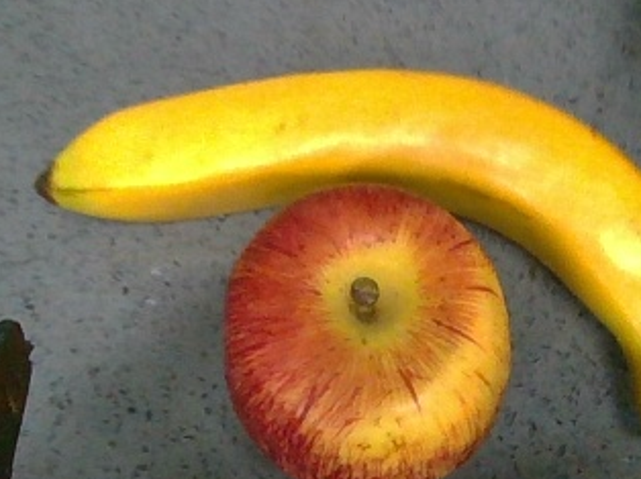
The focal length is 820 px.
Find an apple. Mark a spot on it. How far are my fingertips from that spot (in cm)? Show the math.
Where the fingertips would meet: at (353, 334), depth ≈ 10.2 cm
Apple: at (366, 343), depth ≈ 17.3 cm
Forward = object depth - fingertip depth = 17.3 - 10.2 = 7.1 cm
Right of the fingertips ≈ 0.9 cm
Down from the fingertips ≈ 1.7 cm
Straight-line distance = sqrt(forward^2 + right^2 + down^2) = sqrt(7.1^2 + 0.9^2 + 1.7^2) = 7.4 cm
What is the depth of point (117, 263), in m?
0.252
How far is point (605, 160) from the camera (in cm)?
22.0
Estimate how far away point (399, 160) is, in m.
0.228
